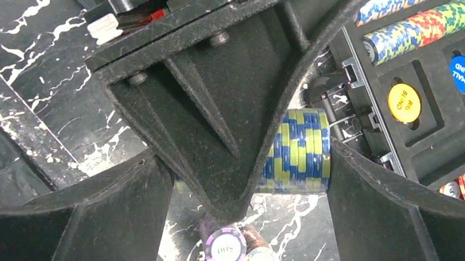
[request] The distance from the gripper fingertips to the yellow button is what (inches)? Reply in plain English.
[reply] About 12.0 in straight-line.
